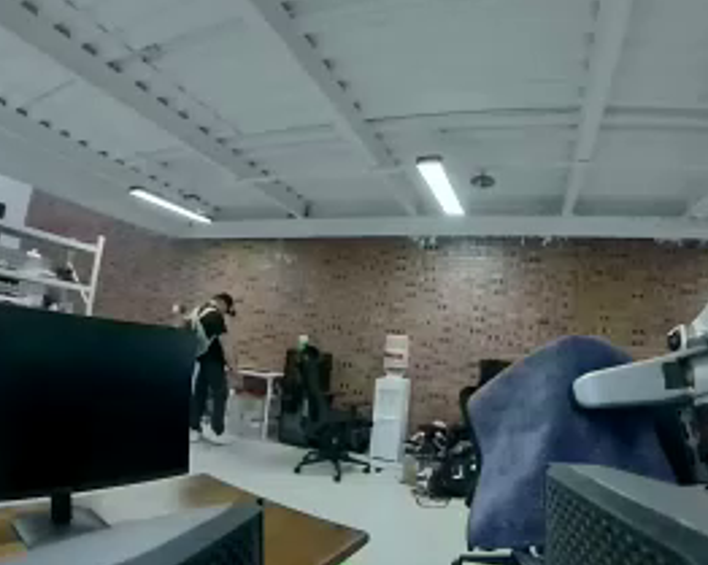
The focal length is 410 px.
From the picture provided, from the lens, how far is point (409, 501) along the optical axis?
9.570 ft

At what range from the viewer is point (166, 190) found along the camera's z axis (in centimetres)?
501.2

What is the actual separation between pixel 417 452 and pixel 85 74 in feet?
13.027

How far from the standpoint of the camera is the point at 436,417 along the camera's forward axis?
4.209 meters

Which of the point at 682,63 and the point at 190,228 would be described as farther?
the point at 190,228

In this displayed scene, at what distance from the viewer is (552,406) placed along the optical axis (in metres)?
0.250

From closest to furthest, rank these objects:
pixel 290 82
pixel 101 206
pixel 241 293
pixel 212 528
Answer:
pixel 212 528, pixel 290 82, pixel 101 206, pixel 241 293

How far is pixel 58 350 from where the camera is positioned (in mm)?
710

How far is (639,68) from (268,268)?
4.660 m

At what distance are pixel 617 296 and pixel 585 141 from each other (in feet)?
6.395

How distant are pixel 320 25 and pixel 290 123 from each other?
4.075ft

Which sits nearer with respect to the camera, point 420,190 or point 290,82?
point 290,82

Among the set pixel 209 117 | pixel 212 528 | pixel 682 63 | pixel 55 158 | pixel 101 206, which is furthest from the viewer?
pixel 101 206

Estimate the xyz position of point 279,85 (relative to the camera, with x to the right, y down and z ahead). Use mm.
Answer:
(-560, -1436, 2802)

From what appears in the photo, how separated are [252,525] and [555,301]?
449.4cm

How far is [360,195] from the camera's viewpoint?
4672 millimetres

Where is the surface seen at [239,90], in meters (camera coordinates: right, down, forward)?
(-0.894, -1.456, 2.914)

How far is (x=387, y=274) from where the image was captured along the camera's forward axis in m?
4.819

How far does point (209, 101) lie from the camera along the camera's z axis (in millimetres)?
3074

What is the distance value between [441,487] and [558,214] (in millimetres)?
3179

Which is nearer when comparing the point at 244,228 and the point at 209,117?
the point at 209,117

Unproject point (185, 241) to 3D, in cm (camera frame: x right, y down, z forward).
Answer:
(-260.7, -61.9, 610.1)

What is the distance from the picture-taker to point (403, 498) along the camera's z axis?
9.753 feet
